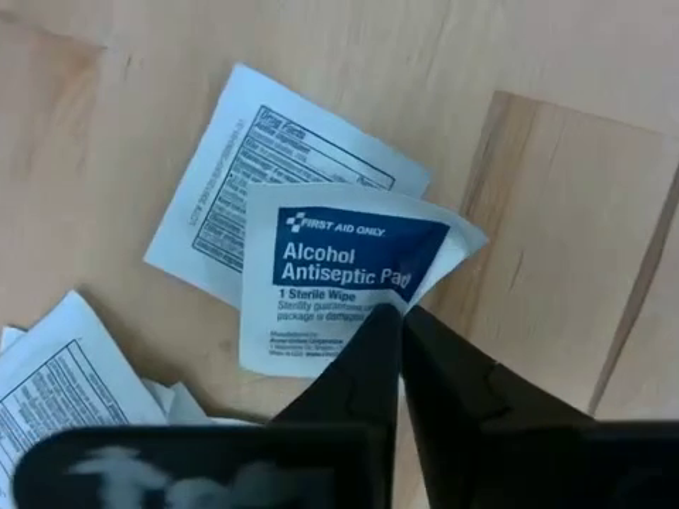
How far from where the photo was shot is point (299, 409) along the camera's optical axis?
62 mm

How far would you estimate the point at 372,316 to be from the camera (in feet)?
0.319

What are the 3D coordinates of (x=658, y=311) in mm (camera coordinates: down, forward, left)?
(14, 108, -79)

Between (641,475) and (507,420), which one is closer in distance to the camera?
(641,475)

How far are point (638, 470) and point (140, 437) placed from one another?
3.9 centimetres

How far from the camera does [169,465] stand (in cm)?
3.6

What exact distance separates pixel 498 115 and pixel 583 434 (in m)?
0.084

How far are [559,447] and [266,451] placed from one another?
0.025 metres

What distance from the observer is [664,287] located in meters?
0.107

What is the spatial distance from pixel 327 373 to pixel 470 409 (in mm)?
22

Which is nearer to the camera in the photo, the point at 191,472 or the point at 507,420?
the point at 191,472

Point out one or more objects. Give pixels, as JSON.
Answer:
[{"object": "alcohol antiseptic pad packet", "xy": [335, 277]}]

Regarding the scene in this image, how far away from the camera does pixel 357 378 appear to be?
0.227 ft

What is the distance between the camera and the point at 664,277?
0.106 m

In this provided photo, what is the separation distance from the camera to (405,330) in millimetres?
93

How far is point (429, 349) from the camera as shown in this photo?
0.267 ft

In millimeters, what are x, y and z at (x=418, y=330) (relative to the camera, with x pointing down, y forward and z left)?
(15, 90, -16)
